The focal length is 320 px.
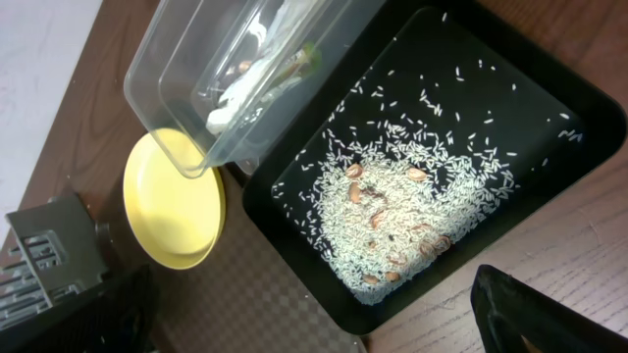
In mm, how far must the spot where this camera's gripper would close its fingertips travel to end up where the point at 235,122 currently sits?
182

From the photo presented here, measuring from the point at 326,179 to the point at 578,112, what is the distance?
21.0 cm

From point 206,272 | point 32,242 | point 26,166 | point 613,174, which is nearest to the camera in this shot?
point 613,174

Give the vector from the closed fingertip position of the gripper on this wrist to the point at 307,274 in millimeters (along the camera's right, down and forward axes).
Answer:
(-3, 66, 230)

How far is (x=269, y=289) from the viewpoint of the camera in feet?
1.237

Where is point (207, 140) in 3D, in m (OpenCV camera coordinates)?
(-0.110, -0.037, 0.339)

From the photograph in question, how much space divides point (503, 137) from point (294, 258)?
0.220m

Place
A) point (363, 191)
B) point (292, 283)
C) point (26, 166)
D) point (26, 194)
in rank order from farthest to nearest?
point (26, 194)
point (26, 166)
point (292, 283)
point (363, 191)

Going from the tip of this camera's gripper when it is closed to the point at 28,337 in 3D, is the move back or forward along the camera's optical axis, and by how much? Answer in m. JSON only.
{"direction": "back", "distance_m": 0.036}

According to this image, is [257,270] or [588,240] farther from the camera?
[257,270]

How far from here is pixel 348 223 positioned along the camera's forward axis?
0.321m

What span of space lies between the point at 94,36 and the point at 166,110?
0.286m

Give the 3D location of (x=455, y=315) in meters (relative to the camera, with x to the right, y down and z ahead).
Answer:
(0.131, 0.127, 0.286)

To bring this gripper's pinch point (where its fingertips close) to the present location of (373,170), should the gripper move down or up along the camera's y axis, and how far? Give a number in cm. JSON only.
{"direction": "up", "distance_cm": 4.0}

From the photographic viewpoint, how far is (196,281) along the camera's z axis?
1.422 ft

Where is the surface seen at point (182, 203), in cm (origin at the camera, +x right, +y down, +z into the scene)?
(-17.4, 3.8, 42.9)

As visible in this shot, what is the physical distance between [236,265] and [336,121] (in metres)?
0.219

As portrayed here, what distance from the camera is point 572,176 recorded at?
22.4 centimetres

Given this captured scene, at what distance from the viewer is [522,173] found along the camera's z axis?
249 mm

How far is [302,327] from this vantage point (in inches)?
14.22

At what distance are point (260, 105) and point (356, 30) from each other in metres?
0.107

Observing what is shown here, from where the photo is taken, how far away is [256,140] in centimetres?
32.3

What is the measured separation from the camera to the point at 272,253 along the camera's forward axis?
37.0cm

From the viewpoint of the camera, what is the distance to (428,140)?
0.279 meters

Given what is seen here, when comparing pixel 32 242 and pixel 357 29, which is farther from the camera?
pixel 32 242

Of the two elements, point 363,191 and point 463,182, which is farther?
point 363,191

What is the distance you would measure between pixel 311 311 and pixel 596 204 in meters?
0.275
